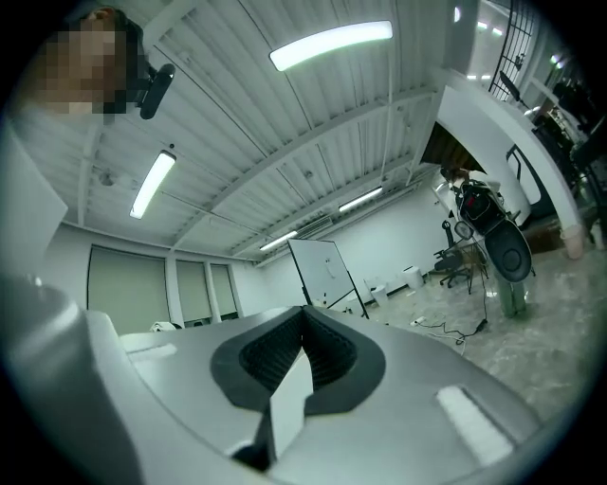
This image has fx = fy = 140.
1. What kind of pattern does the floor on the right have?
Marble-like veining
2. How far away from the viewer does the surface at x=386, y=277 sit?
3.67 metres
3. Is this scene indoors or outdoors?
Indoors
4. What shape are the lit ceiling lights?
Long and rectangular
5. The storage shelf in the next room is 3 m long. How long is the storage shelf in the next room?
3 m
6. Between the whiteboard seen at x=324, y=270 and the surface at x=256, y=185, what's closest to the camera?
the whiteboard seen at x=324, y=270
